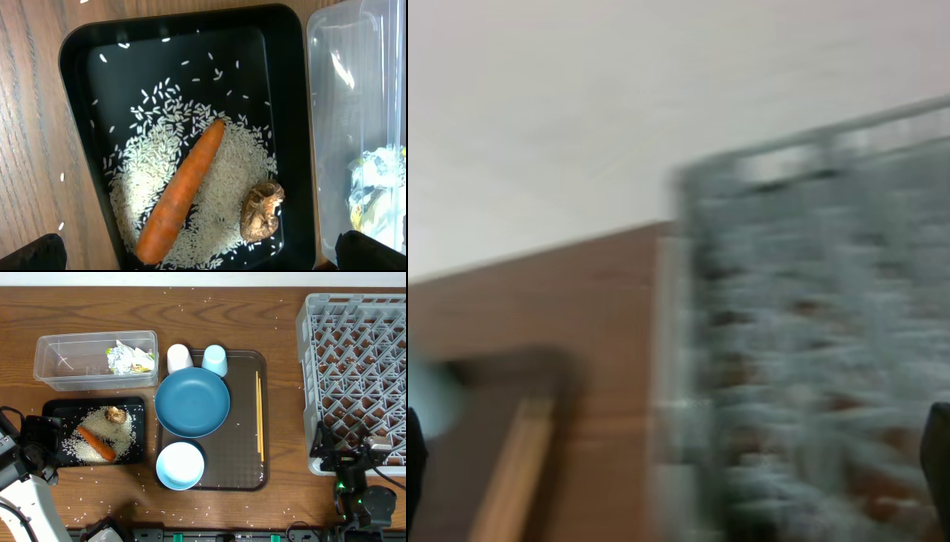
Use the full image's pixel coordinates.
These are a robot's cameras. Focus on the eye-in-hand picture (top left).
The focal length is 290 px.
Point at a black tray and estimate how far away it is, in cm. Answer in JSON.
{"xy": [74, 65], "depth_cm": 20.5}
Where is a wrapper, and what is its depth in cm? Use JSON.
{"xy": [386, 189], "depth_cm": 32.6}
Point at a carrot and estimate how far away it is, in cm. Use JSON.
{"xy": [181, 192], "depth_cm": 23.9}
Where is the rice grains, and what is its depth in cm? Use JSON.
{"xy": [225, 177], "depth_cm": 27.3}
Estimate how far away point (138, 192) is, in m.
0.244
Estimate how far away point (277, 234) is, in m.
0.322
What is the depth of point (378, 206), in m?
0.333
